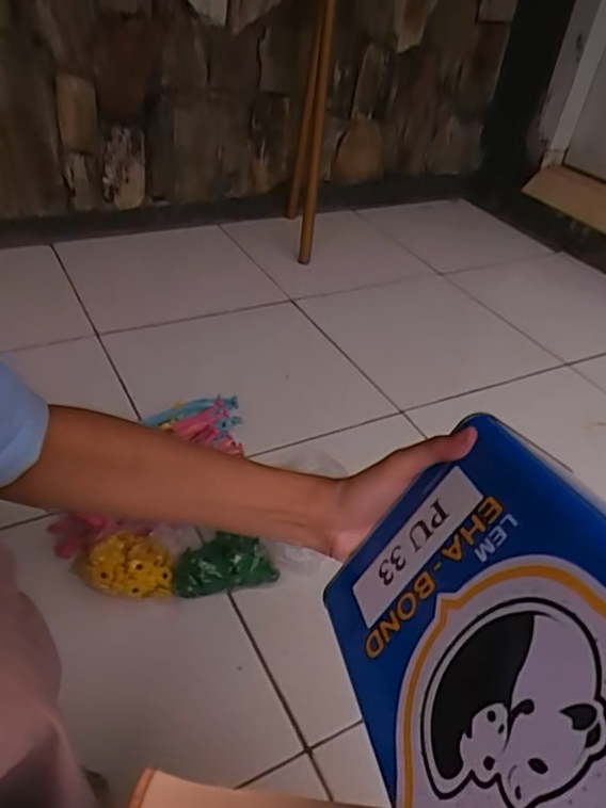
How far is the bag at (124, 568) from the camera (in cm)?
71.9
